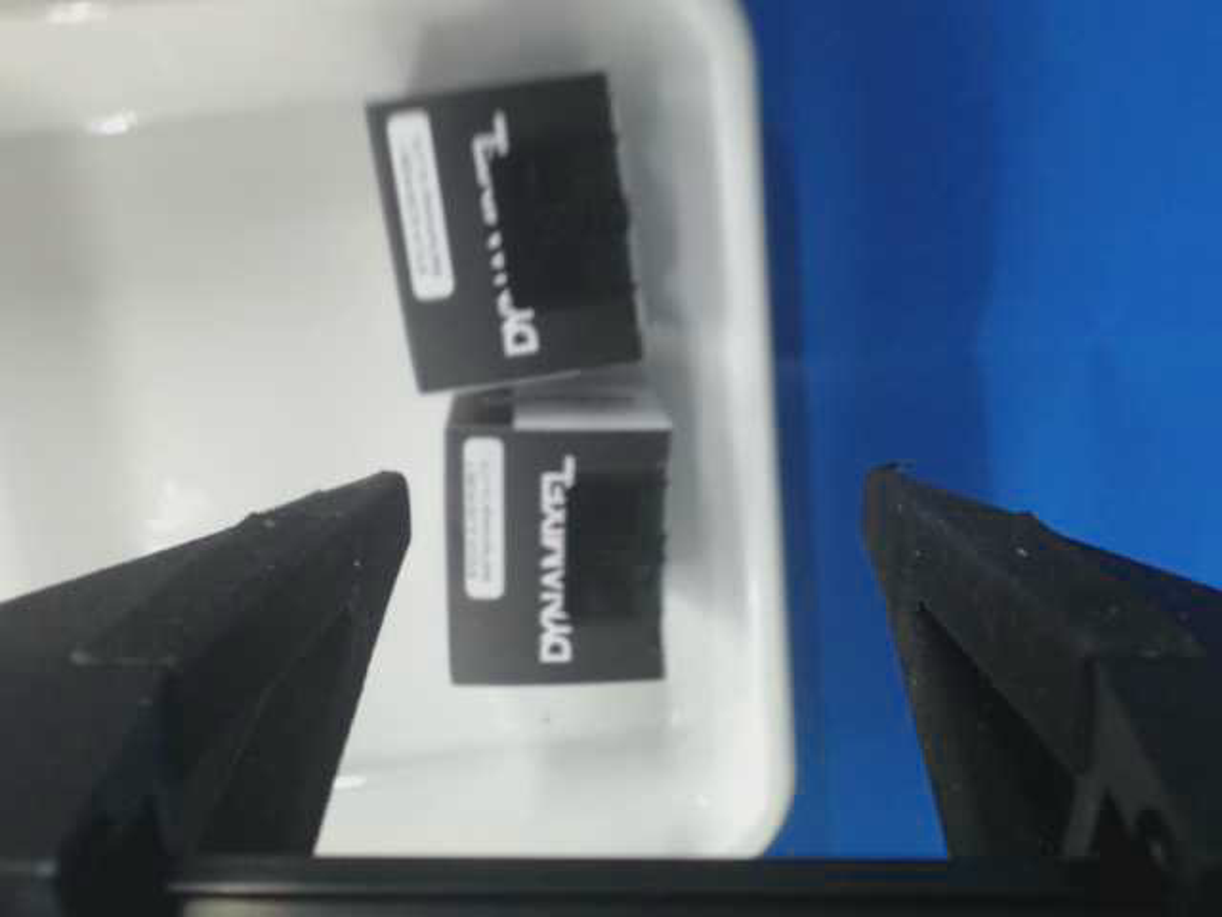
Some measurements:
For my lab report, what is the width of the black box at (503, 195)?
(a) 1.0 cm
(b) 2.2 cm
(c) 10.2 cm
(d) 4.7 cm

d

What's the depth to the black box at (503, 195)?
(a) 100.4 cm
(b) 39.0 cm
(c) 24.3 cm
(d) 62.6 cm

c

